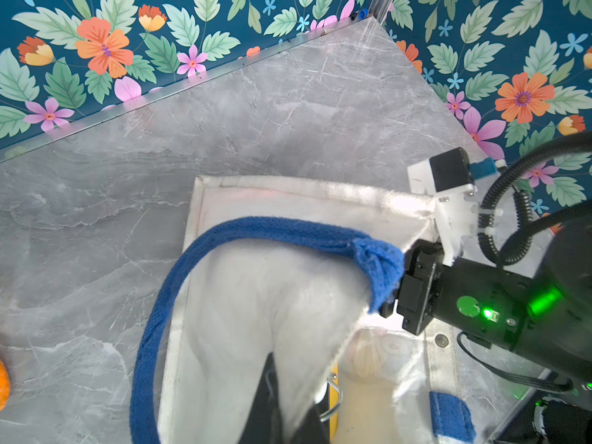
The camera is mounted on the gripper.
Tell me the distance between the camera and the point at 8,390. approximately 10.9 inches
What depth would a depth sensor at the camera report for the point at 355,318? approximately 3.3 inches
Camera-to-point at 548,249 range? approximately 5.1 inches
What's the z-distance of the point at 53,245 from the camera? approximately 13.2 inches
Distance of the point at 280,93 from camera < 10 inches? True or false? false
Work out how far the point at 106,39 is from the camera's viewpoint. approximately 13.9 inches
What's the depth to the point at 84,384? approximately 11.7 inches
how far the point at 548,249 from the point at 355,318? approximately 4.6 inches
